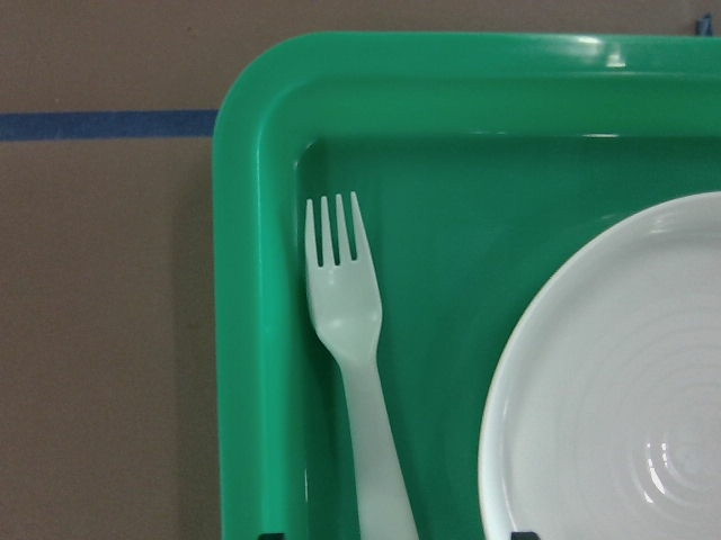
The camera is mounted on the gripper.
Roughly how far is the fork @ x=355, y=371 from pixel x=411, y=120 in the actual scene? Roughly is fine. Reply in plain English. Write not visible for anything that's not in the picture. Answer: The 3D distance between the fork @ x=355, y=371 and pixel x=411, y=120 comes to 0.09 m.
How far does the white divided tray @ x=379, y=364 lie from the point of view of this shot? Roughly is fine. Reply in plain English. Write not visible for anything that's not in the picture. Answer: not visible
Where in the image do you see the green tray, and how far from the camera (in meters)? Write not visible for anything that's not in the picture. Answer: x=252, y=338, 0.17 m
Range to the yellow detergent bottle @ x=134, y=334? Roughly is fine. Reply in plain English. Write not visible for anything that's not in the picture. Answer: not visible
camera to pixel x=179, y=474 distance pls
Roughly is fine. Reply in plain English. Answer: From the look of it, pixel x=179, y=474 is 0.20 m from the camera.
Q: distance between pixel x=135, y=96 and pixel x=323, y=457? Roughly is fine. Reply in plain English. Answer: The straight-line distance between pixel x=135, y=96 and pixel x=323, y=457 is 0.15 m.
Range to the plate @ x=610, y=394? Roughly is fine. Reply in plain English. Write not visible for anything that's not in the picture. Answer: Measured from the camera, the plate @ x=610, y=394 is 0.20 m away.
